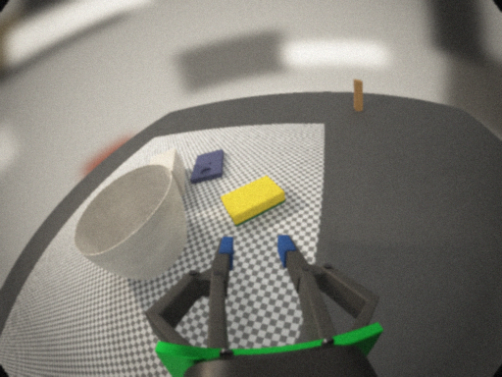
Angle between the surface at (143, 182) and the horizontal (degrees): 83
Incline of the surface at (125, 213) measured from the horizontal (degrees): 74
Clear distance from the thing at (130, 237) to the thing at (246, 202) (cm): 7
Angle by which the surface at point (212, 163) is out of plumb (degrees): 88
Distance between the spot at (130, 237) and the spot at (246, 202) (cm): 20
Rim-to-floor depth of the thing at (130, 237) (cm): 11
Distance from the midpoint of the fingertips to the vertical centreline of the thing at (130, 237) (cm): 25
